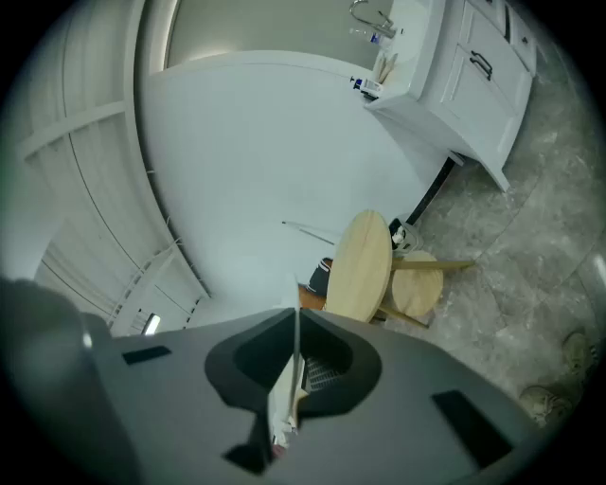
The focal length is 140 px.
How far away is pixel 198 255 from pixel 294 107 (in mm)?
2264

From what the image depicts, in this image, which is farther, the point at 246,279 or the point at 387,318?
the point at 246,279

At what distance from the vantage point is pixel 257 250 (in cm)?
162.6

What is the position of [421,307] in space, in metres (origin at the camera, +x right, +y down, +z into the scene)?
(0.612, 0.347, 0.565)

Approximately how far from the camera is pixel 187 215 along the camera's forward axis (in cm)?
140.3

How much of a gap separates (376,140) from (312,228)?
2.786ft

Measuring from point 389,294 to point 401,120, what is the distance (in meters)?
1.39

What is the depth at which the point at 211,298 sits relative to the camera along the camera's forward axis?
116.38 inches

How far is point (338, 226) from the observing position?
1.24m

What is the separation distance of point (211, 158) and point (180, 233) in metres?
1.34

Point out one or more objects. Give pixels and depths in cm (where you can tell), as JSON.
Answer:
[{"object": "table", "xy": [359, 267], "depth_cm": 55.0}, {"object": "plate", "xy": [287, 378]}]

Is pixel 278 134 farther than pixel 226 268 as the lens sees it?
No

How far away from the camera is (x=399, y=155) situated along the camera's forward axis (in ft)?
2.49

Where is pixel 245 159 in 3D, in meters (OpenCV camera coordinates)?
(-0.411, -0.584, 0.931)

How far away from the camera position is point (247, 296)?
2722 mm

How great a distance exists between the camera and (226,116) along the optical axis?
2.353ft

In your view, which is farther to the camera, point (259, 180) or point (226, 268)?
point (226, 268)

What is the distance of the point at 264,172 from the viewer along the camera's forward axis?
990 millimetres
